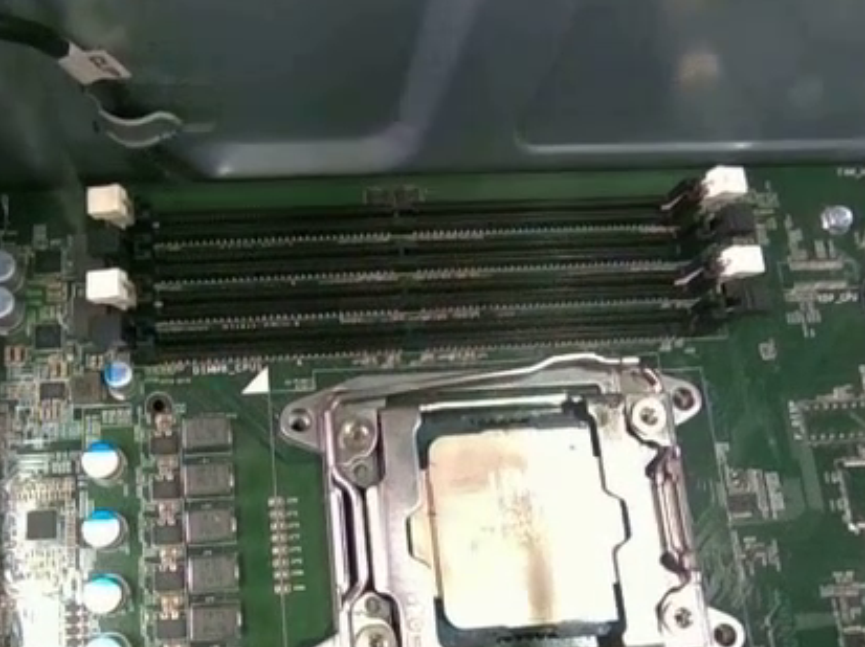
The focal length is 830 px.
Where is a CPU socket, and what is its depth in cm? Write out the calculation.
Pixel: (509, 516)
Endpoints: (331, 552), (687, 513)
Size in pixels = √((687 − 331)² + (552 − 513)²) = 358 px
Physical size ≈ 8.4 cm
Distance from the camera = focal length × physical size ÷ size in pixels = 830 × 8.4 ÷ 358 = 19.5 cm
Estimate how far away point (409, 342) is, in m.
0.203
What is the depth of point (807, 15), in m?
0.167
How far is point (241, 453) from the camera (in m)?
0.194
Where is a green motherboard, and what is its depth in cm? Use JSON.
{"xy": [840, 440], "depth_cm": 20.7}
